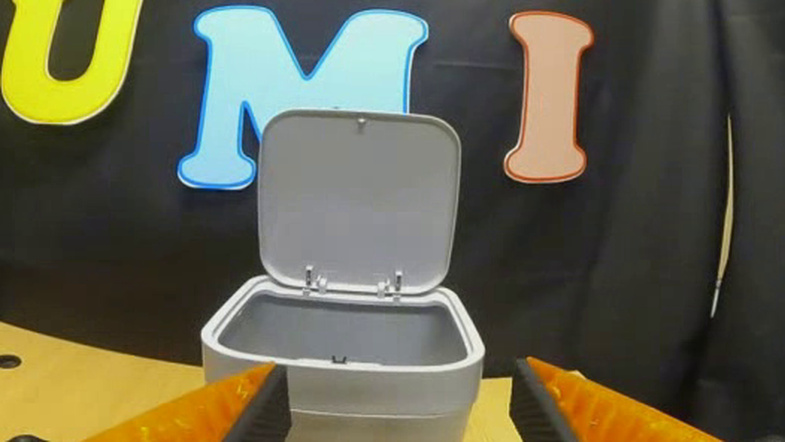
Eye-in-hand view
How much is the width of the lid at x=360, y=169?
My estimate is 18.8 cm.
